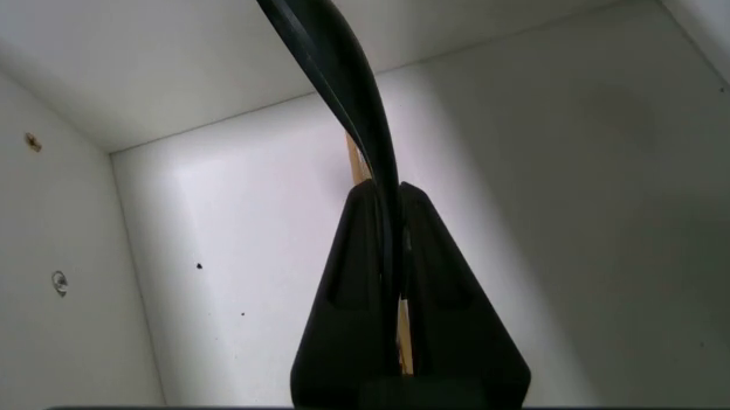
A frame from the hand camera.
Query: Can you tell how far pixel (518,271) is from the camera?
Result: About 22.2 centimeters from the camera.
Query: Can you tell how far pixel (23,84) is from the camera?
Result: About 15.7 centimeters from the camera.
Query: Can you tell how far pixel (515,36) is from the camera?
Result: About 26.8 centimeters from the camera.
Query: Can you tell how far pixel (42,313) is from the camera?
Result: About 12.6 centimeters from the camera.
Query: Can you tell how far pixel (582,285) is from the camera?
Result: About 22.1 centimeters from the camera.
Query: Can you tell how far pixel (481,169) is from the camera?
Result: About 24.0 centimeters from the camera.
